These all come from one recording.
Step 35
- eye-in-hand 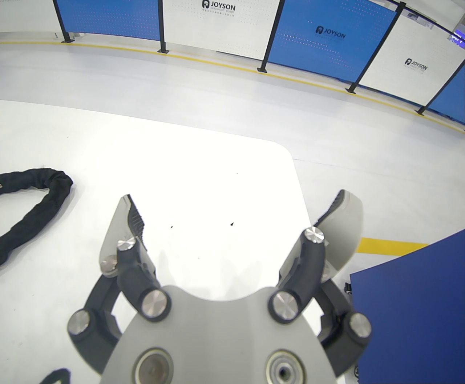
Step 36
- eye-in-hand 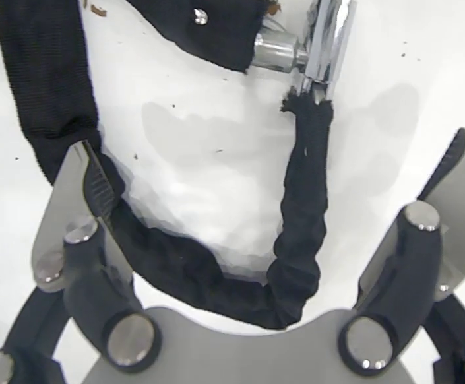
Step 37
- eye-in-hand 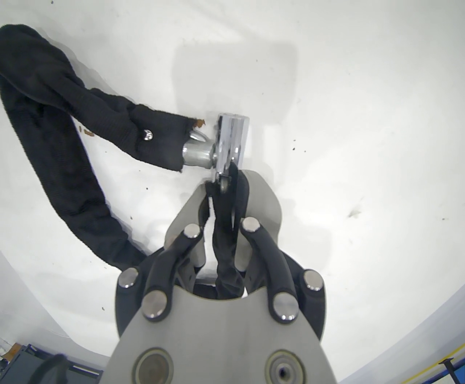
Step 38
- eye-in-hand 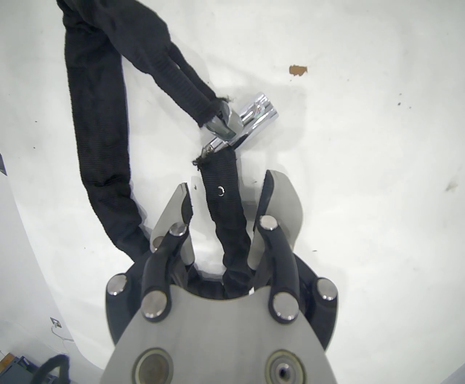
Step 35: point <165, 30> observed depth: 7 ft
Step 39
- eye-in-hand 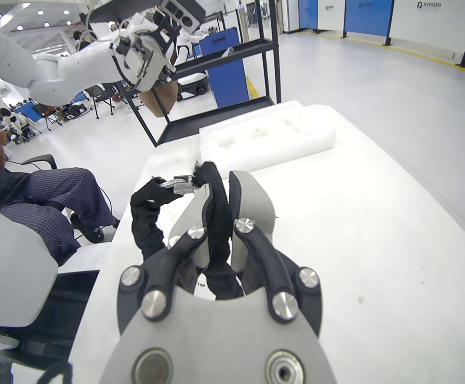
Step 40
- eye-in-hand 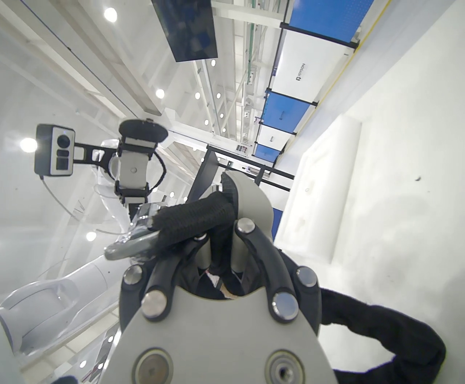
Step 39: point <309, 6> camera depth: 12 ft
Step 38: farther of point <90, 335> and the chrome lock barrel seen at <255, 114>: Point <90, 335>
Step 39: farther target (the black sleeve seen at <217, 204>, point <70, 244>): Point <70, 244>
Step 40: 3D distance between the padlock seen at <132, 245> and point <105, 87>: 13 ft
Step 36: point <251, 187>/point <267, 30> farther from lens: Point <251, 187>
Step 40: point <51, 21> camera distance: 7 ft
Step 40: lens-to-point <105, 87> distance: 10 ft
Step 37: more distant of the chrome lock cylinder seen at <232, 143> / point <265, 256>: The chrome lock cylinder seen at <232, 143>
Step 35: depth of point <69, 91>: 5 ft
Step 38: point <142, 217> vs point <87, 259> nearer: Point <142, 217>
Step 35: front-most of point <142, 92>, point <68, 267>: Point <68, 267>
